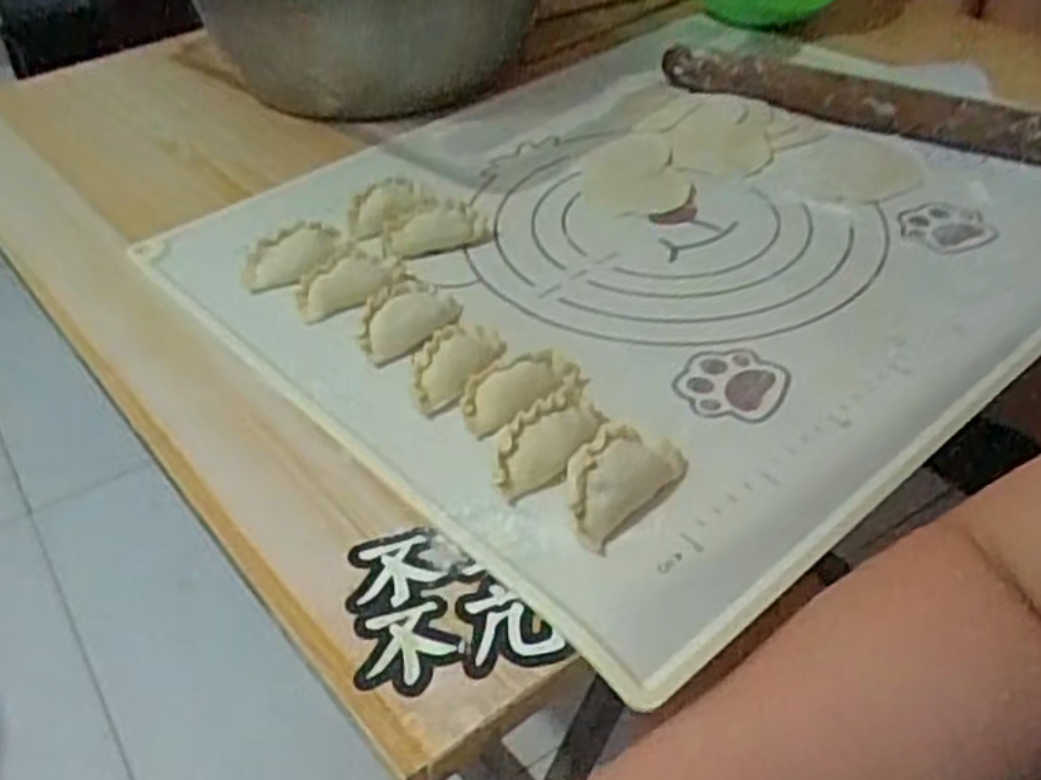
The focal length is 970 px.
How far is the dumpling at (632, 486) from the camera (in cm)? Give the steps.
Edge pixels: (578, 539), (677, 448)
Real size ≈ 5.3 cm
Size in pixels = sqrt((677 - 578)^2 + (539 - 448)^2) = 134 px
Distance = focal length * real size / size in pixels = 970 * 5.3 / 134 = 38.4 cm
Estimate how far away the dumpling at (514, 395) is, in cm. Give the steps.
Edge pixels: (465, 424), (572, 362)
Real size ≈ 5.4 cm
Size in pixels = sqrt((572 - 465)^2 + (424 - 362)^2) = 124 px
Distance = focal length * real size / size in pixels = 970 * 5.4 / 124 = 42.2 cm
